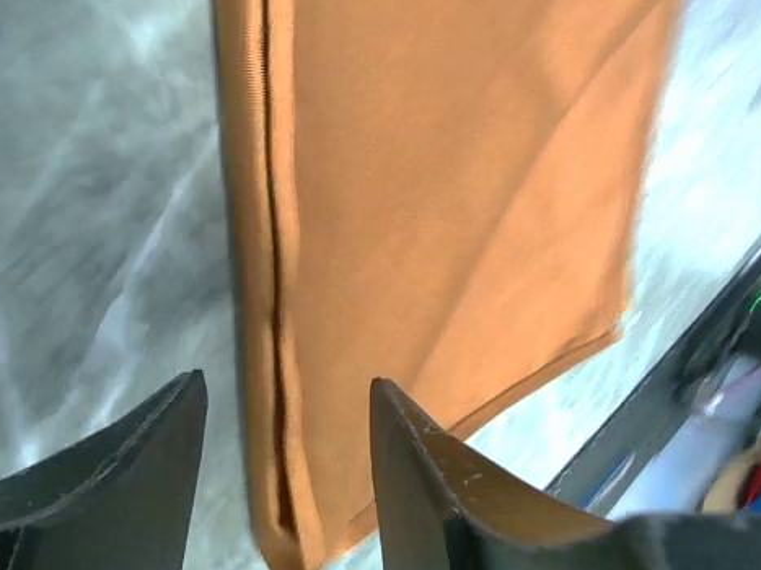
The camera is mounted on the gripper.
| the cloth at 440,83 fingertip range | 111mm |
